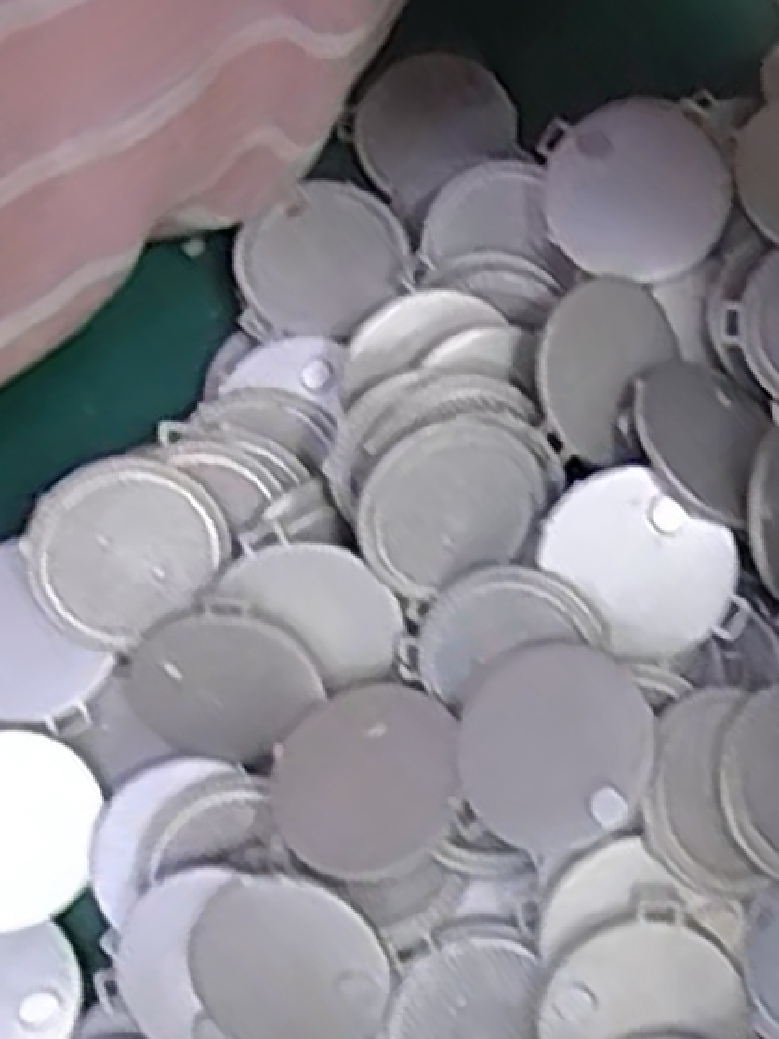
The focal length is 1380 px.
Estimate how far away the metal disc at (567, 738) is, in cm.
27.6
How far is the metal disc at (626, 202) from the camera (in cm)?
31.0
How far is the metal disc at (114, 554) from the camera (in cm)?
29.3
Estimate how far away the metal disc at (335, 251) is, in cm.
32.7
